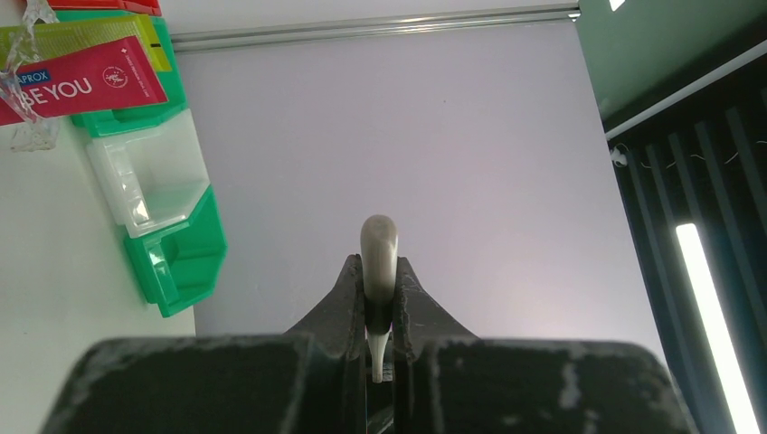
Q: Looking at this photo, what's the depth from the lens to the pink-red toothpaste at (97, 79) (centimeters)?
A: I'd estimate 25.9 centimeters.
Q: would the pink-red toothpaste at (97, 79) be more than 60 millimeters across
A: no
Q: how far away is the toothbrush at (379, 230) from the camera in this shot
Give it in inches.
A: It's about 4.1 inches away.
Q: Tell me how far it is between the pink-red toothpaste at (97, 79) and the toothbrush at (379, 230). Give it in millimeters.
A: Just about 265 millimeters.
